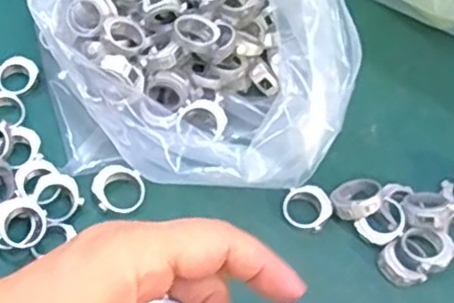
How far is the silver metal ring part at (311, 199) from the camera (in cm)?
37.3
